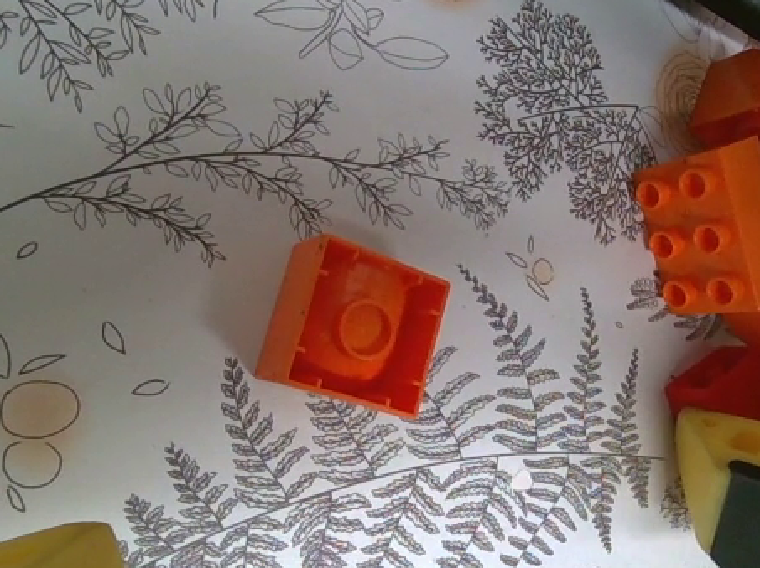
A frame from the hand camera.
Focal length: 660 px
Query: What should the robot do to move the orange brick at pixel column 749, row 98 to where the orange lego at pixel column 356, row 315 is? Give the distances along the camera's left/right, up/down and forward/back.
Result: left by 116 mm; down by 68 mm; back by 65 mm
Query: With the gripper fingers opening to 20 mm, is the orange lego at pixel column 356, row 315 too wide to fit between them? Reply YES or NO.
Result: YES
